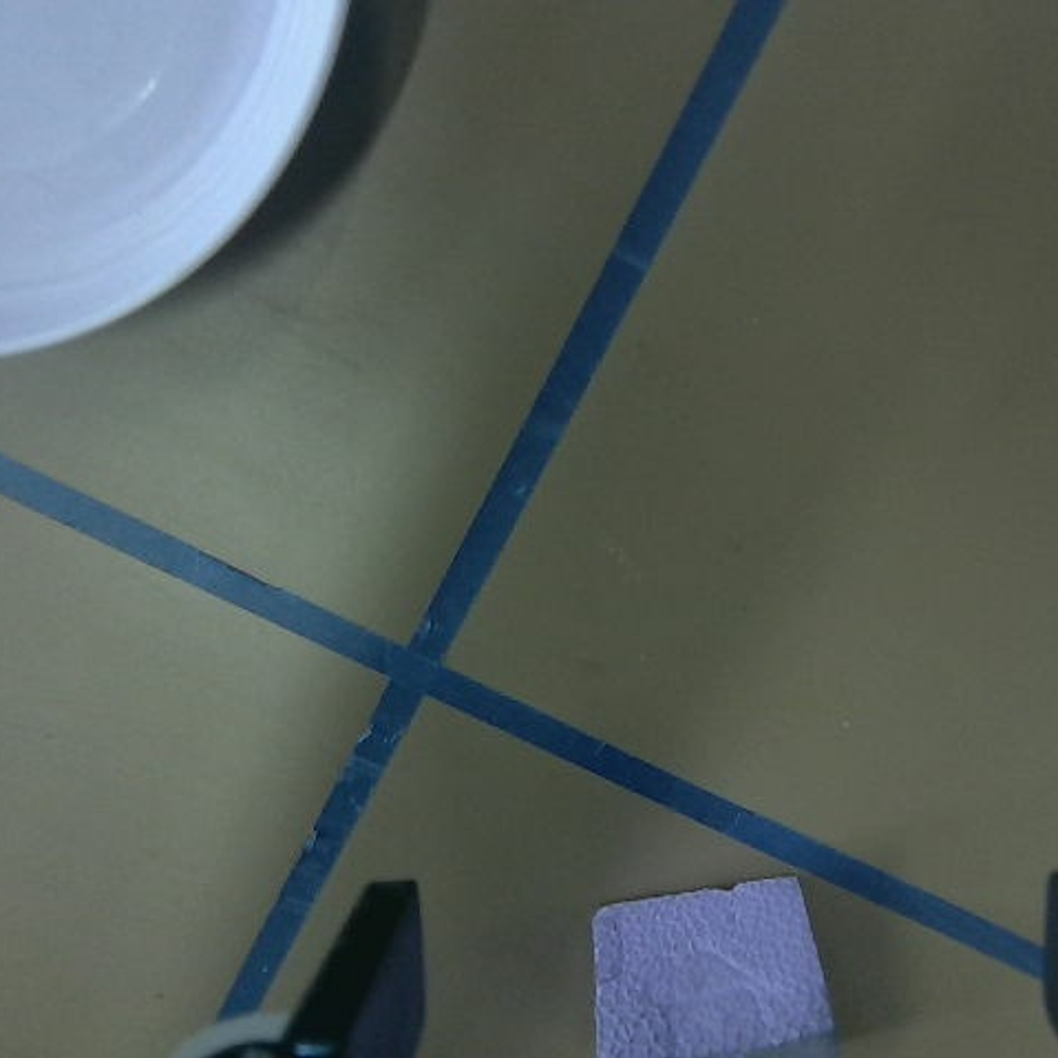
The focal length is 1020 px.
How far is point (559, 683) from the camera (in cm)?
27.3
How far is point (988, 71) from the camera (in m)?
0.233
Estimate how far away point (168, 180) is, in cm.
23.0
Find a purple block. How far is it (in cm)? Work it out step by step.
Location: (707, 972)
Edge pixels: (598, 975), (819, 965)
Apparent span = sqrt((819 - 598)^2 + (975 - 965)^2) = 221 px
True span: about 5.6 cm
Distance = focal length * true span / apparent span = 1020 * 5.6 / 221 = 25.8 cm
